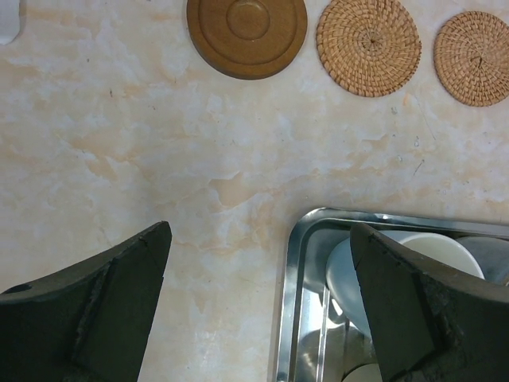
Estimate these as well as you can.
Where does the wooden coaster at column 250, row 39 sit laterally compared with the fingertips? No need to be exact. Don't use digits. Left by one centimetre.
Measured only along the gripper's pointing direction, how far away from the fingertips is the woven coaster at column 368, row 43? No need to be exact. Don't use digits. Twenty-two centimetres.
Along the gripper's pointing direction, how far is the fingertip plane from the wooden coaster at column 250, row 39? No need to be exact. Don't use digits. Twenty centimetres.
how far sideways is the woven coaster at column 368, row 43 from the tool tip
No need to be exact. Don't use digits. Right by ten centimetres.
